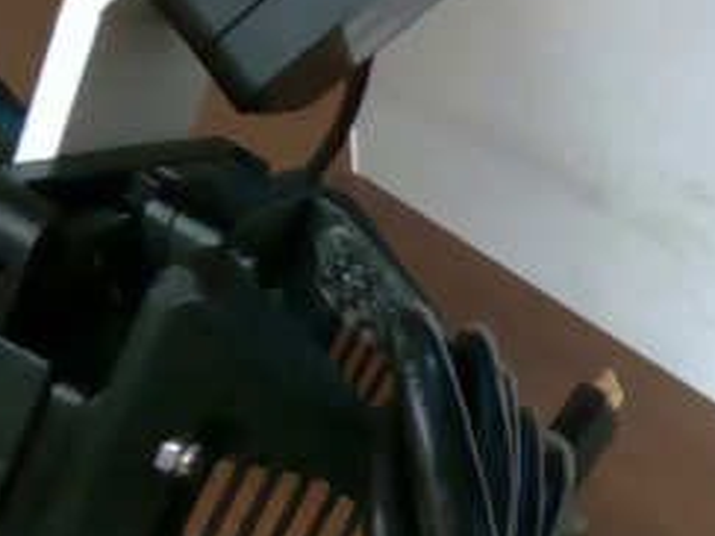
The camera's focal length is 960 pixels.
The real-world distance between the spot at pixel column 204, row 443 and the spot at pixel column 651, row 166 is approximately sixty-nine centimetres.
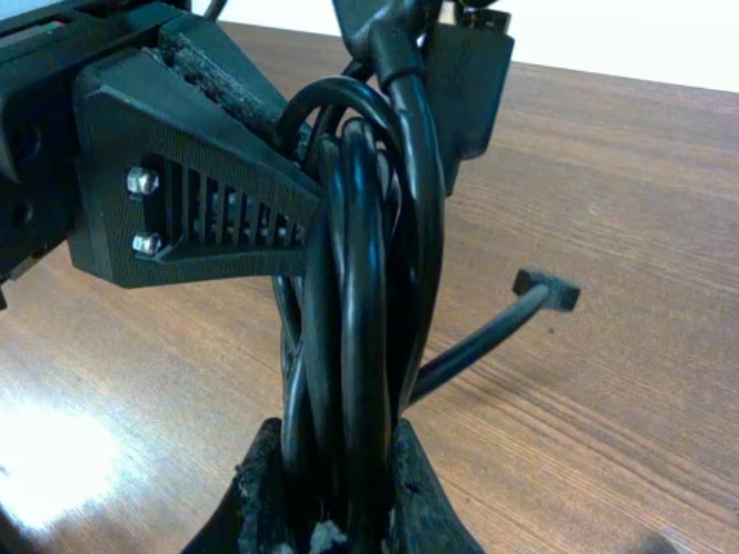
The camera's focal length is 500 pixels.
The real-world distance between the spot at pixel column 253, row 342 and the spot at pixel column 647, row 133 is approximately forty-six centimetres.
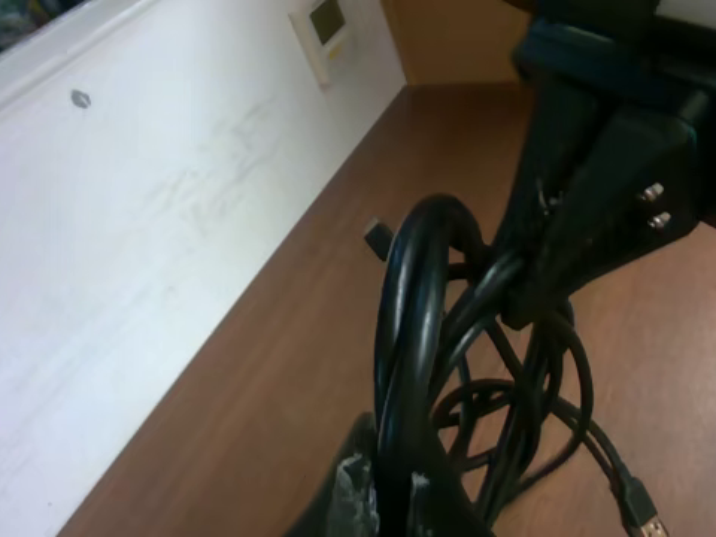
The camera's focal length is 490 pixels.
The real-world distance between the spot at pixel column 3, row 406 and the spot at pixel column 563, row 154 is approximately sixty centimetres.
